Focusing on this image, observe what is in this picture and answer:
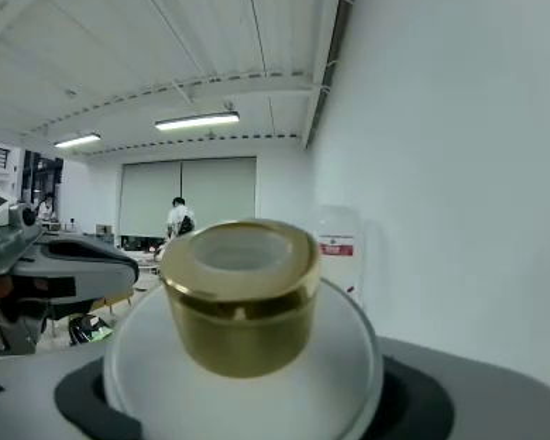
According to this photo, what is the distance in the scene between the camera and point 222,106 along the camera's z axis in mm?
2932

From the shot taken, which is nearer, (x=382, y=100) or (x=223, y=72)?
(x=382, y=100)

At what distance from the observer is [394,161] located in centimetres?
88.4

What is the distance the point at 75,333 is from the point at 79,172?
16.632 ft

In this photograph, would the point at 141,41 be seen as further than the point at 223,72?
No

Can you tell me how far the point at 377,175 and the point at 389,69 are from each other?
515 millimetres

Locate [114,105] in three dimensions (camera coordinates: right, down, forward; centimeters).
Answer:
(-228.0, -173.8, 239.9)

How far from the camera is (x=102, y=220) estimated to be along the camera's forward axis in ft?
14.110

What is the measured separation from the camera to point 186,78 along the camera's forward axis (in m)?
2.163

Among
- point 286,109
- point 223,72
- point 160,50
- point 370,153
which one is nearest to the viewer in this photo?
point 370,153

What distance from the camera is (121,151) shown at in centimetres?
421.0

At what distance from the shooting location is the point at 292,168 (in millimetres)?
4174

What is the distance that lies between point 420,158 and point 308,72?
209.2 centimetres

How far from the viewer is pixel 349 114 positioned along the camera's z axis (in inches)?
61.56

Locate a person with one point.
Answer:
(179, 215)

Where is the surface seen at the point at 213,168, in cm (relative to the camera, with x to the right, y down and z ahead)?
(-127.9, -110.4, 433.5)

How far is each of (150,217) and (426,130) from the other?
5132mm

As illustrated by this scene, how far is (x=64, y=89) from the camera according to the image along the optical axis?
1776 mm
